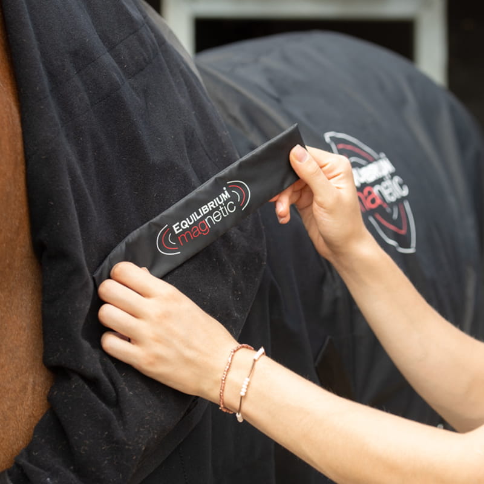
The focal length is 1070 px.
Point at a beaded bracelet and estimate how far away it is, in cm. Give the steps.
Pixel: (247, 382)
Edges: (237, 421), (261, 346)
Size in pixels = sqrt((261 - 237)**2 + (421 - 346)**2) = 79 px
Physical size ~ 5.9 cm
Distance from the camera = focal length * physical size / size in pixels = 1070 * 5.9 / 79 = 79.9 cm
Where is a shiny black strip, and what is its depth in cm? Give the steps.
Pixel: (208, 210)
Edges: (97, 284), (302, 144)
Size in pixels = sqrt((302 - 97)**2 + (284 - 144)**2) = 248 px
Physical size ~ 19.1 cm
Distance from the camera = focal length * physical size / size in pixels = 1070 * 19.1 / 248 = 82.4 cm
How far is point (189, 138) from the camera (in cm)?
85.6
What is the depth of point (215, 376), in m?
0.785
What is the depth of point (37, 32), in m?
0.759
